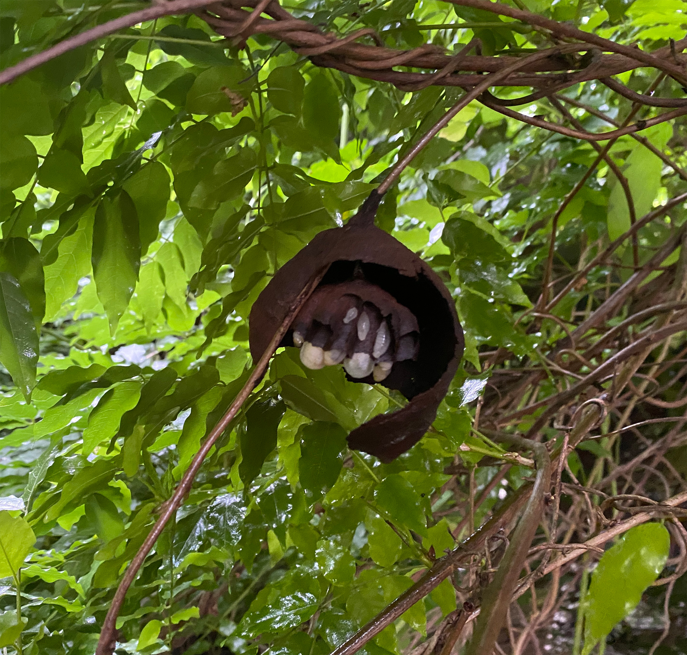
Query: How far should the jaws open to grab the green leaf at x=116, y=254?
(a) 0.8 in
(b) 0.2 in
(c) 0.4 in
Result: (a)
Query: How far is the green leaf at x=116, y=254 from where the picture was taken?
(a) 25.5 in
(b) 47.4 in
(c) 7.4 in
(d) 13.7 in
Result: (d)
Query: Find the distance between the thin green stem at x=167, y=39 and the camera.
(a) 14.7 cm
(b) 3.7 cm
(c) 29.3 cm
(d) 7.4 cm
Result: (c)
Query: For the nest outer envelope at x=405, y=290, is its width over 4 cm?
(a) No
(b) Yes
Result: (b)
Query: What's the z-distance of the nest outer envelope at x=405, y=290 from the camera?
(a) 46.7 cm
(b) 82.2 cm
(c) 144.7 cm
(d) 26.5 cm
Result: (d)
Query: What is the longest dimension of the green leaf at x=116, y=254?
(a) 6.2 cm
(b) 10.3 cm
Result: (a)
